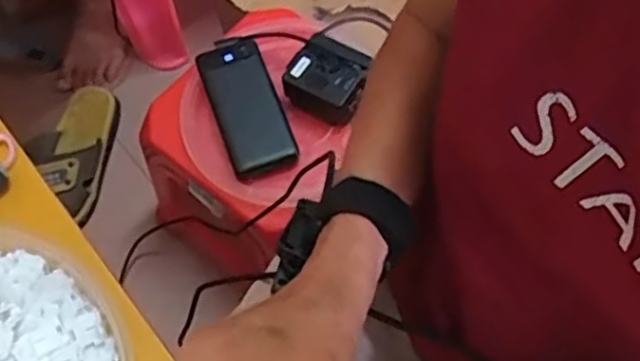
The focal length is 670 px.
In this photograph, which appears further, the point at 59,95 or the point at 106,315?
the point at 59,95

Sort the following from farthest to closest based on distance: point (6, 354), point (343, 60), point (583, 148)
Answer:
point (343, 60)
point (6, 354)
point (583, 148)

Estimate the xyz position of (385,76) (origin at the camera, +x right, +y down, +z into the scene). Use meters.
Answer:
(0.039, -0.062, 0.400)

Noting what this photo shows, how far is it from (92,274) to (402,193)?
21.0 cm

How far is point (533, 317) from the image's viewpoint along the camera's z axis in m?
0.341

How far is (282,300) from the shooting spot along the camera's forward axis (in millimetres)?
313

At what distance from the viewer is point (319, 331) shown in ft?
0.992

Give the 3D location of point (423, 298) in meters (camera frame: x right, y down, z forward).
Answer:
(0.063, 0.072, 0.409)

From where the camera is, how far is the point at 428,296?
0.406 m

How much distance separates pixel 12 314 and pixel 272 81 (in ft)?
1.430

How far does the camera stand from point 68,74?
3.563ft

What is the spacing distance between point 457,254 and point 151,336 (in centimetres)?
20.4

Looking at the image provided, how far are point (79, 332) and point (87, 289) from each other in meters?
0.028

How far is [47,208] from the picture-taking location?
47.8 centimetres

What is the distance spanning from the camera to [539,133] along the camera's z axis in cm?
28.4

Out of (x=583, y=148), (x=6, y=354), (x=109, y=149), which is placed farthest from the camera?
(x=109, y=149)

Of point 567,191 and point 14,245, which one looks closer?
point 567,191

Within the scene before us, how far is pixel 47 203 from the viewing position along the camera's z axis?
0.483 metres

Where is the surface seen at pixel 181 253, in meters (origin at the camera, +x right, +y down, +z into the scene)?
(-0.204, 0.107, 0.991)

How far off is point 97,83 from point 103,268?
73.1 cm

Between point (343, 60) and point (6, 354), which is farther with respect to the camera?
point (343, 60)

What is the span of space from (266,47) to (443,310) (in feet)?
1.549

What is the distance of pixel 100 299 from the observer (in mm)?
429
